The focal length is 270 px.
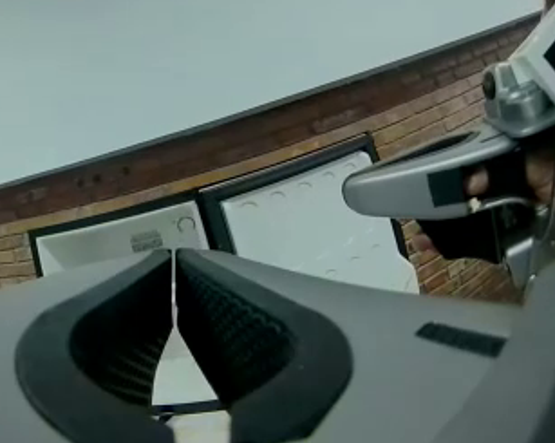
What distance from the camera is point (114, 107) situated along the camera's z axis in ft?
2.32

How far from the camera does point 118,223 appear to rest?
0.48 meters

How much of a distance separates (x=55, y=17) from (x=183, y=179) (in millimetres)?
848

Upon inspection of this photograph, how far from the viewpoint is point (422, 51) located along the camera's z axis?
90.0 centimetres

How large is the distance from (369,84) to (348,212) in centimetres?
65.9

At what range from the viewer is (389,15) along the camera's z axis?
2.835 feet

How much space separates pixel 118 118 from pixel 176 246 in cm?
44.9

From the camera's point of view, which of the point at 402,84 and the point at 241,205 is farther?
the point at 402,84

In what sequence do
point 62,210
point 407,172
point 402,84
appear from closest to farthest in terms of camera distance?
1. point 407,172
2. point 62,210
3. point 402,84

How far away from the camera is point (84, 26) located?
0.64 m

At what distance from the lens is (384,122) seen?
1.01 metres

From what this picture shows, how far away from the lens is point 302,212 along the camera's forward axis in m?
0.55

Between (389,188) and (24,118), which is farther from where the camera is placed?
(24,118)

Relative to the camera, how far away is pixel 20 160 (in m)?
0.66

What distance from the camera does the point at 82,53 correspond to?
65.3cm

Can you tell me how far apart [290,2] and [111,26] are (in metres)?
0.67

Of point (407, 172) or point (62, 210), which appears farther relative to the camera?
point (62, 210)

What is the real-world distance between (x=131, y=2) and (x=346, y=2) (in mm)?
814

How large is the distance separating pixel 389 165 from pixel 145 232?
0.66 meters

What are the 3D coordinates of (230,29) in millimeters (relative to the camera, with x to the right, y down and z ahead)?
(-119, -625, 755)

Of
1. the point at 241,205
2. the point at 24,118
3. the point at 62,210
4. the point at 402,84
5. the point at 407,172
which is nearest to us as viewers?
the point at 407,172

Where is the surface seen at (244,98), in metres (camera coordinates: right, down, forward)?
(-0.085, -0.372, 0.790)

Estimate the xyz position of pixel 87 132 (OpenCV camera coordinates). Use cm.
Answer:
(-59.8, -25.6, 70.0)
